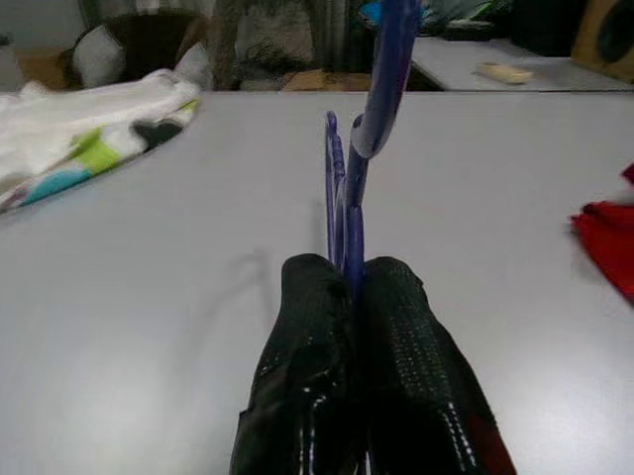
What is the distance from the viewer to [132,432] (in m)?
0.18

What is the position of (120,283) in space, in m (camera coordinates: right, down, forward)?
(-0.128, 0.031, 0.270)

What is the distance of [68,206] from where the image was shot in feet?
1.18

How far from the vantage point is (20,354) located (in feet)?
0.73

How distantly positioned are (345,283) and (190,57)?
1.37 metres

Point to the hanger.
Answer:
(349, 213)

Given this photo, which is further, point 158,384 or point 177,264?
point 177,264

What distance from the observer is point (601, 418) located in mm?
188

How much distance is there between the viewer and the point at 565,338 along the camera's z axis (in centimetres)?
22.8

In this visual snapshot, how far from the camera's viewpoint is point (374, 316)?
0.07m

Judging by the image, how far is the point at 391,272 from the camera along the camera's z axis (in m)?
0.08

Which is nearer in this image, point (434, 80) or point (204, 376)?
point (204, 376)

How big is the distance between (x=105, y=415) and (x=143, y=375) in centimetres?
2.4

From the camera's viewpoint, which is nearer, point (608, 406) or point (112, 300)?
point (608, 406)

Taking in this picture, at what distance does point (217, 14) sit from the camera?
1.20 meters

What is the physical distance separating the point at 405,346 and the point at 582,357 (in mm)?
206

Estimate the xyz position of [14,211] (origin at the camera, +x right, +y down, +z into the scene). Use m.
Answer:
(-0.258, -0.022, 0.353)

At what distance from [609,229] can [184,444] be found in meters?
0.30
